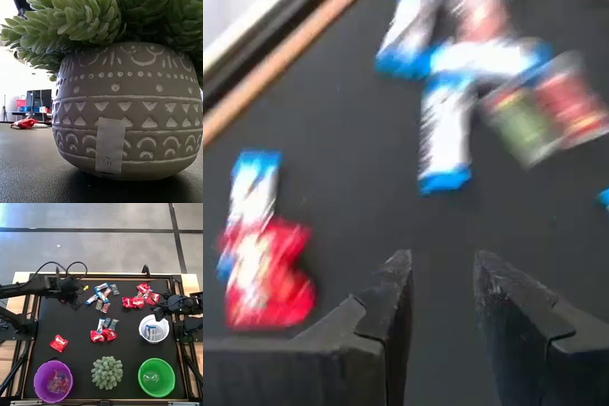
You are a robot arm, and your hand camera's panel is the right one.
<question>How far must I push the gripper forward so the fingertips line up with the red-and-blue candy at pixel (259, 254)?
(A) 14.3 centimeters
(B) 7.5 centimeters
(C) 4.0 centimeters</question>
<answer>(A)</answer>
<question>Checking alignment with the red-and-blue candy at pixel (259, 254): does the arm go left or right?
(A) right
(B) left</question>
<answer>(B)</answer>
